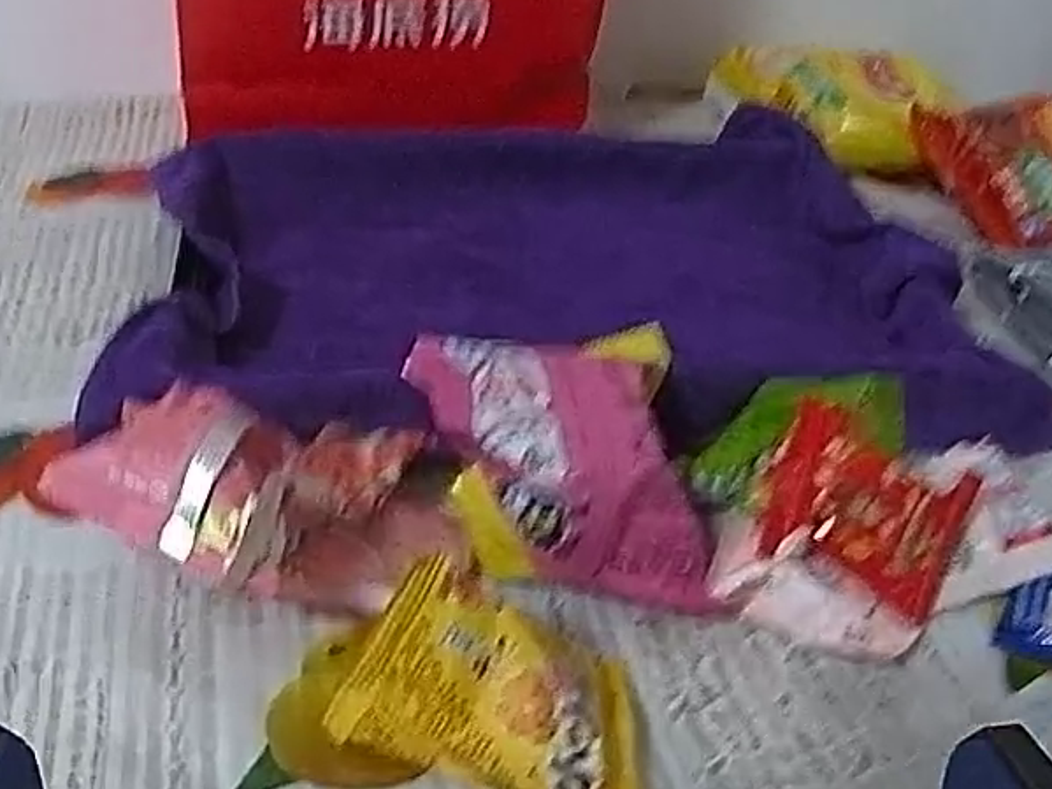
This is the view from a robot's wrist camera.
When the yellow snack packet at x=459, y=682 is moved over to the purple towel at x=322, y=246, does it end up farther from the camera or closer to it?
farther
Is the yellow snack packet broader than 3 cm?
Yes.
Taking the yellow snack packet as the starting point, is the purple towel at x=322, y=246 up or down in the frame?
up
